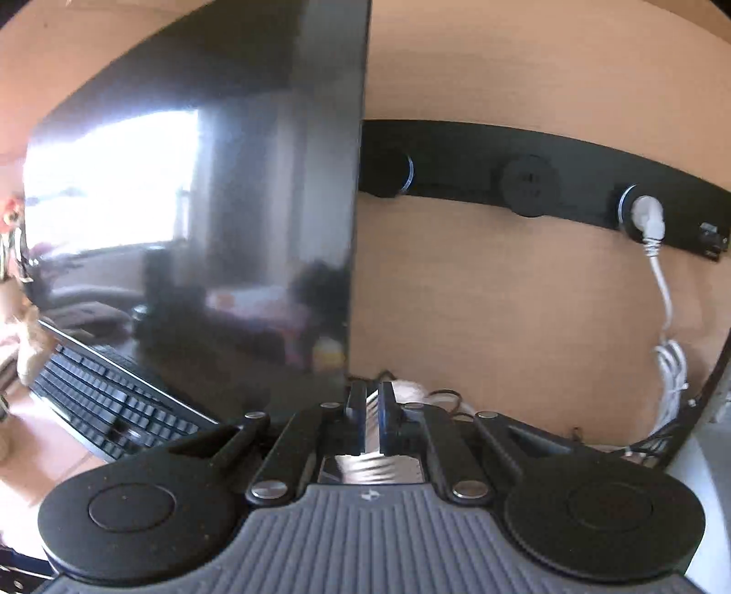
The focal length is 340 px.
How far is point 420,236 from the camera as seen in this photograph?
34.8 cm

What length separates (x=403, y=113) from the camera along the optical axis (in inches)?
11.82

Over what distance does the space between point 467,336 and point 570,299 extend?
0.401ft

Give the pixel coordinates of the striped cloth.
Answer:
(373, 439)

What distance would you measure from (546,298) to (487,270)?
6.9 cm

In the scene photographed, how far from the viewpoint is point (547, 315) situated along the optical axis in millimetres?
325

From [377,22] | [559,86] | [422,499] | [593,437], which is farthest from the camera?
[593,437]

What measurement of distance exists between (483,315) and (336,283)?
22.2 centimetres

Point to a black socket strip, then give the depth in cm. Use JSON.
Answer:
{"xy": [548, 178], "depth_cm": 25.6}

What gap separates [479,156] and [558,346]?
21.4cm

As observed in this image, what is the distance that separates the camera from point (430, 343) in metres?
0.391

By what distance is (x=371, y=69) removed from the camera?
293 mm

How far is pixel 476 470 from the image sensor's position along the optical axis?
2.45 inches

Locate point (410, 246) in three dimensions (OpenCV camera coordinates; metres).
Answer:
(0.042, -0.070, 0.356)

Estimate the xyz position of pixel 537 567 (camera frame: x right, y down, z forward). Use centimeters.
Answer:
(2.5, 3.9, 3.6)

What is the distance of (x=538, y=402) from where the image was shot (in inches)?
14.32

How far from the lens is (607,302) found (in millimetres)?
292

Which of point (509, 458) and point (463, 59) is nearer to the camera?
point (509, 458)

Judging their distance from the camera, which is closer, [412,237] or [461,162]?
[461,162]
